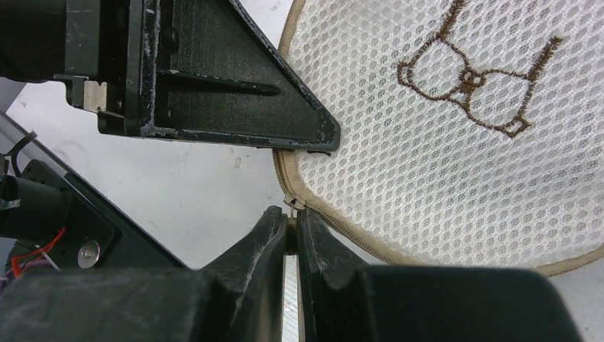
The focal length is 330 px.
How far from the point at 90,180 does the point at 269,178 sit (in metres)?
0.240

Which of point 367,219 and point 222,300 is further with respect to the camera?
point 367,219

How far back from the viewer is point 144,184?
359 mm

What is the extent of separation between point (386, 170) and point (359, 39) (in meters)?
0.058

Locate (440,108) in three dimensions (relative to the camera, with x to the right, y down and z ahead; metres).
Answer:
(0.059, -0.027, 0.140)

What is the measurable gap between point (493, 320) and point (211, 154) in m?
0.332

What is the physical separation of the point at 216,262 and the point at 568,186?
0.464ft

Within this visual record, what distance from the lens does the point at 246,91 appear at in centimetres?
13.6

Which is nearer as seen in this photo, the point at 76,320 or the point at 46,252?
the point at 76,320

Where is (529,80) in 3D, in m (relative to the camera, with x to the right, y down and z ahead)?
(0.092, -0.037, 0.133)

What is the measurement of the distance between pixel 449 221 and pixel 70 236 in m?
0.393

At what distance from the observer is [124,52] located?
4.78 inches

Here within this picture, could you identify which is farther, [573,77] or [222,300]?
[573,77]

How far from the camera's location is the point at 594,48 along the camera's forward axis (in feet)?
0.420

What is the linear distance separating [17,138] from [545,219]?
24.20 inches

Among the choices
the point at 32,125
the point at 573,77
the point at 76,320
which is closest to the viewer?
the point at 76,320

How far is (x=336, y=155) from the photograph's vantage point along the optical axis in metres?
0.147

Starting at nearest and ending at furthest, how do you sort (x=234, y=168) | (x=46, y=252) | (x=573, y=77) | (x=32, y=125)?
1. (x=573, y=77)
2. (x=234, y=168)
3. (x=46, y=252)
4. (x=32, y=125)

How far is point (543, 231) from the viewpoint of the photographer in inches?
5.38

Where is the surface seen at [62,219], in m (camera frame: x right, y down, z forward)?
(-0.270, 0.055, 0.362)

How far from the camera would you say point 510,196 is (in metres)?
0.139

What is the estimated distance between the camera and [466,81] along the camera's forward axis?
0.137 m

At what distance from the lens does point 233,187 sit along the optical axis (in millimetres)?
319
